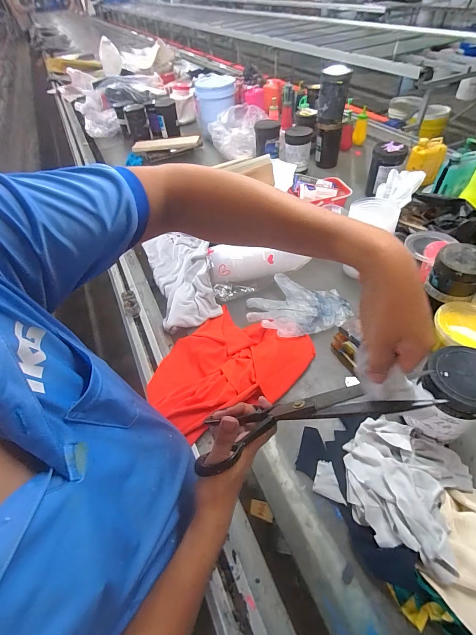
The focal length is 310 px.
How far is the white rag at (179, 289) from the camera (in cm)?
90.2
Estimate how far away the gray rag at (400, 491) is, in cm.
51.4
